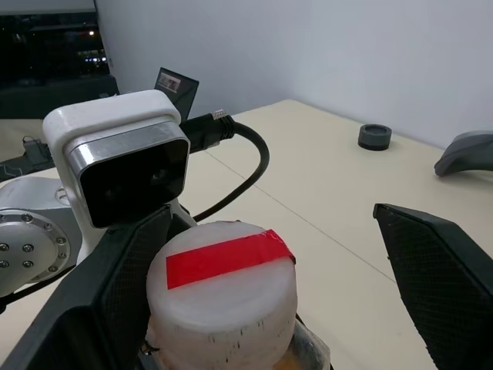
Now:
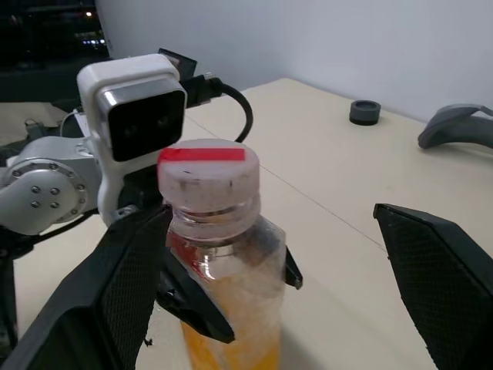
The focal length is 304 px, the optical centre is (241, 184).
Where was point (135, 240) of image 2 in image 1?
on the gripper
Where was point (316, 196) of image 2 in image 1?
[329, 230]
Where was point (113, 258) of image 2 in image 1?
on the gripper
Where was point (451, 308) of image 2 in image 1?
on the gripper
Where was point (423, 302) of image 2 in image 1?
on the gripper
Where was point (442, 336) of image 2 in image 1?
on the gripper
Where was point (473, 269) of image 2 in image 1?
on the gripper
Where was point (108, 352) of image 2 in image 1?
on the gripper
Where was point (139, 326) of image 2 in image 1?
on the gripper
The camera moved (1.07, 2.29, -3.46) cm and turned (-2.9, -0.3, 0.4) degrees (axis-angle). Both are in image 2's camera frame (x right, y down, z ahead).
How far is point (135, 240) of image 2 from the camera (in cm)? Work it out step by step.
In image 1: it moves with the camera, so can't triangulate
Estimated depth ≈ 7.2 cm
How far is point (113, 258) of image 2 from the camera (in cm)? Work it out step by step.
In image 1: it moves with the camera, so can't triangulate
Estimated depth ≈ 6.5 cm
